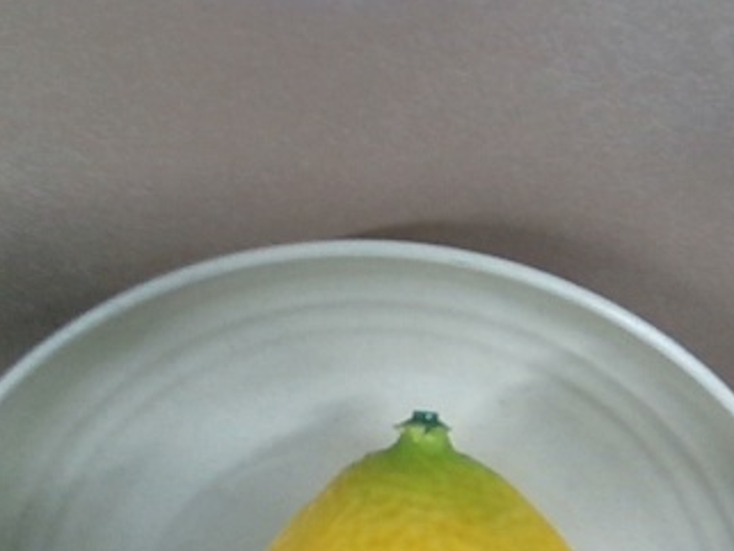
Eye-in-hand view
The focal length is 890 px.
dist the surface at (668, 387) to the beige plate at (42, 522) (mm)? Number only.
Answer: 131
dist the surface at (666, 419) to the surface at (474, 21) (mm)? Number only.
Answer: 87
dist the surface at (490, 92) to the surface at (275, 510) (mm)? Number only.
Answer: 98
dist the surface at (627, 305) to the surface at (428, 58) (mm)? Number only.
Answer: 64
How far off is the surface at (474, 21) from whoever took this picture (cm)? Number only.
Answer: 17.9
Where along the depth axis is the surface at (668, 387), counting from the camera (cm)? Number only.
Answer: 16.4
